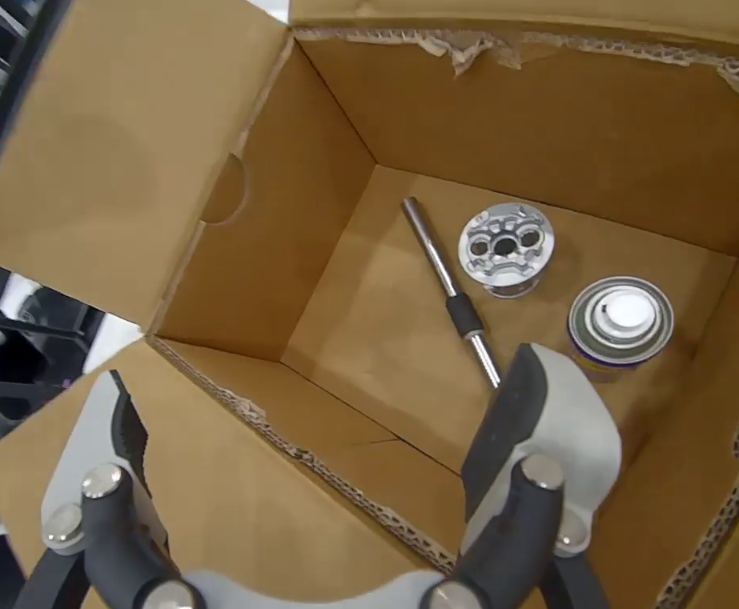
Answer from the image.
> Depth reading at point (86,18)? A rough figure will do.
207 mm
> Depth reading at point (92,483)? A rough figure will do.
70 mm
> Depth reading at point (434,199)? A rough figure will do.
353 mm
